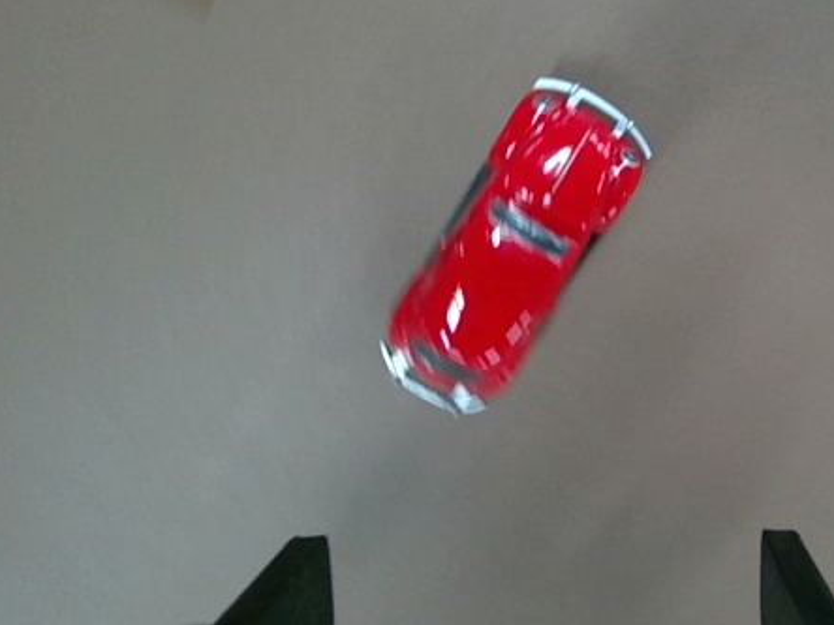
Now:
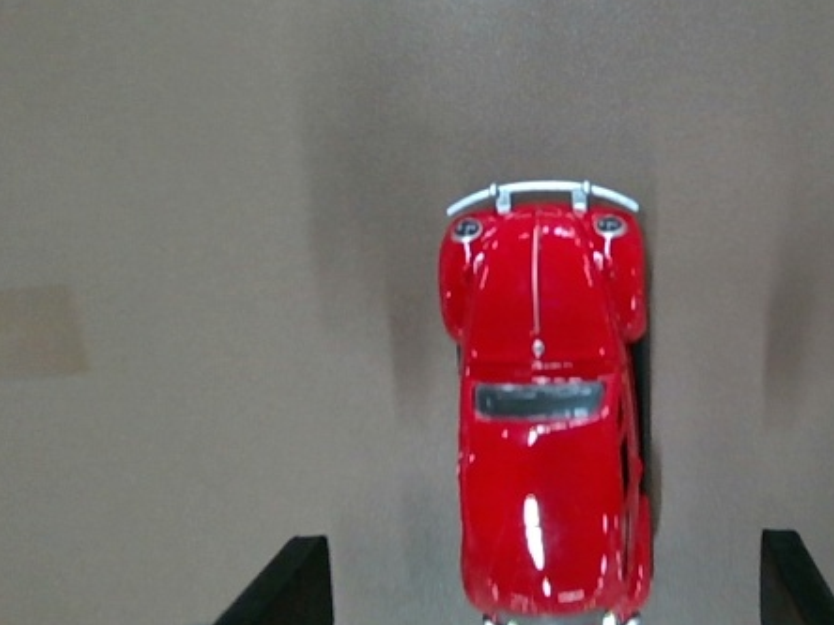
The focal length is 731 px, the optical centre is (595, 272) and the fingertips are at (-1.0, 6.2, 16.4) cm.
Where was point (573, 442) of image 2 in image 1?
[524, 266]
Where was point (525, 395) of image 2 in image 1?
[519, 222]
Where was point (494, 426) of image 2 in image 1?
[491, 231]
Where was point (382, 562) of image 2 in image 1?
[348, 255]
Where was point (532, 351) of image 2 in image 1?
[541, 201]
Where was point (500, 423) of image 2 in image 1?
[494, 228]
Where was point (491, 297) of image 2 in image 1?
[534, 153]
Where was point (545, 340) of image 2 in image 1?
[553, 199]
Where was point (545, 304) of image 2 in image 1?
[566, 180]
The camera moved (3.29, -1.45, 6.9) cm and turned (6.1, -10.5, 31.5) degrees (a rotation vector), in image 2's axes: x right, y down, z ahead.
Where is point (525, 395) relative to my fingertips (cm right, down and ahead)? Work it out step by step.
In image 1: (519, 222)
Lens distortion: small
Corrected for the turn = (519, 222) rotated by (-6.1, 10.5, -31.5) degrees = (653, 307)
Shift in x = 653 − 525 = 128 px
Pixels from centre = 653 − 595 = 58 px
Depth = (focal length × move right − pixels from centre × move ahead) ÷ shift = (731 × 3.29 − 58 × 6.9) ÷ 128 = (2404.99 − 400.2) ÷ 128 = 2004.79 ÷ 128 = 15.7 cm
Right of the camera = (x − centre x) × depth ÷ focal length = (525 − 595) × 15.7 ÷ 731 = -1.5 cm
Down from the camera = (y − centre y) × depth ÷ focal length = (395 − 272) × 15.7 ÷ 731 = 2.6 cm
From the fingertips = (right, down, depth) − fingertips = (-1.5, 2.6, 15.7) − (-1.0, 6.2, 16.4) = (-0.5, -3.6, -0.7) cm
Would the fingertips close on that exact spot? no
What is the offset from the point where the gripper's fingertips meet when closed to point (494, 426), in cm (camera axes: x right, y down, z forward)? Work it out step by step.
In image 1: (491, 231)
Lens distortion: small
Corrected for the turn = (491, 231) rotated by (-6.1, 10.5, -31.5) degrees = (634, 329)
Shift in x = 634 − 494 = 140 px
Pixels from centre = 634 − 595 = 39 px
Depth = (focal length × move right − pixels from centre × move ahead) ÷ shift = (731 × 3.29 − 39 × 6.9) ÷ 140 = (2404.99 − 269.1) ÷ 140 = 2135.89 ÷ 140 = 15.3 cm
Right of the camera = (x − centre x) × depth ÷ focal length = (494 − 595) × 15.3 ÷ 731 = -2.1 cm
Down from the camera = (y − centre y) × depth ÷ focal length = (426 − 272) × 15.3 ÷ 731 = 3.2 cm
From the fingertips = (right, down, depth) − fingertips = (-2.1, 3.2, 15.3) − (-1.0, 6.2, 16.4) = (-1.1, -3.0, -1.1) cm
Would the fingertips close on that exact spot? no
